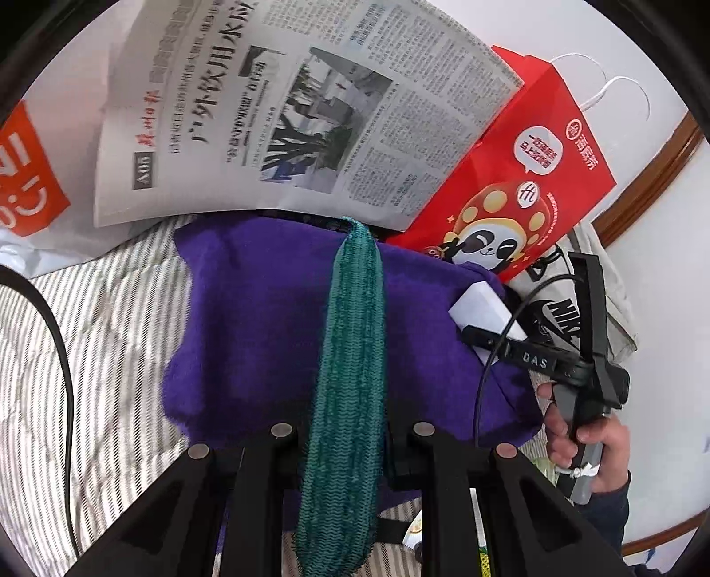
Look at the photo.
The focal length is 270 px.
How much extra depth does the surface at (445, 239) have over the newspaper near (284, 111)?
1) 7.9 cm
2) 13.7 cm
2) 13.7 cm
10 cm: is the purple towel near (249, 329) farther than that from the camera?
1) Yes
2) No
1) Yes
From this vantage point, how far off is the surface at (411, 244)?
1) 95.1 cm
2) 28.1 cm
3) 51.7 cm
4) 175.2 cm
2) 28.1 cm
